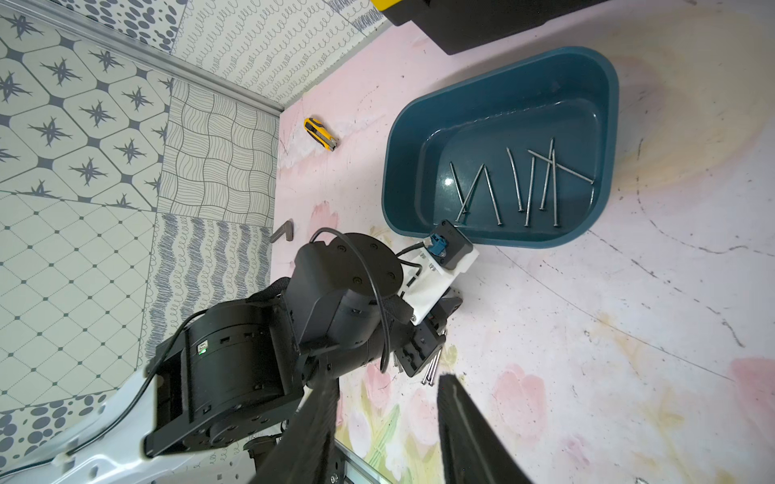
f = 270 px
in-plane offset from the gripper's centerline to the nail at column 507, row 148: 14.3 cm right / 3.1 cm up
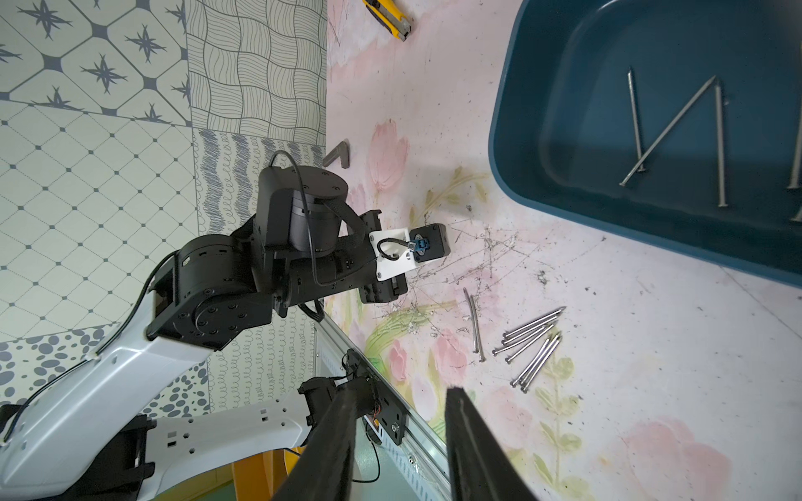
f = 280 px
in-plane offset from the gripper's centerline to the nail at column 711, row 80: 19.7 cm right / 9.5 cm up
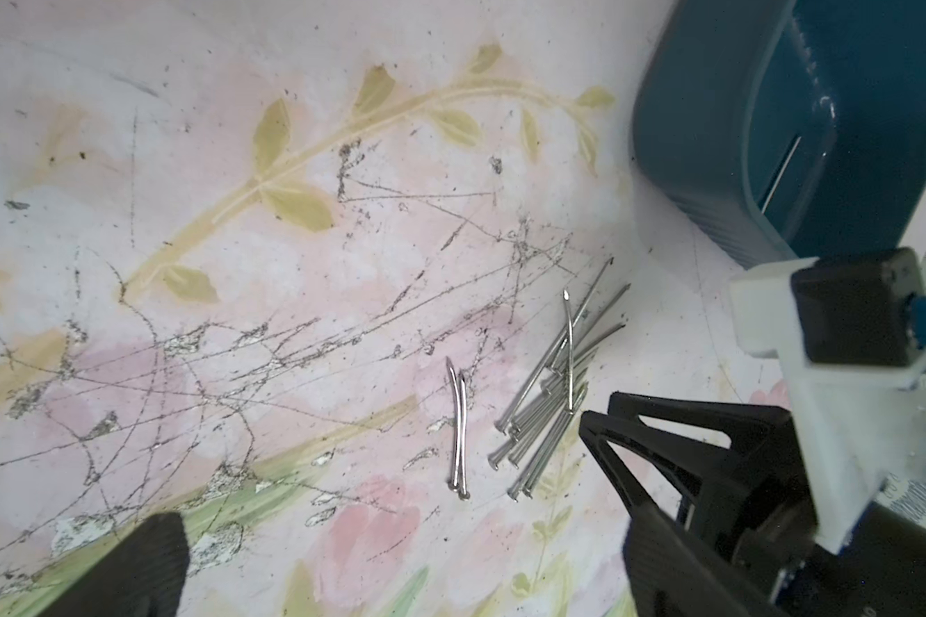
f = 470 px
in-plane offset from the gripper's centerline to the teal storage box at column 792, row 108: 28.1 cm right / 3.5 cm up
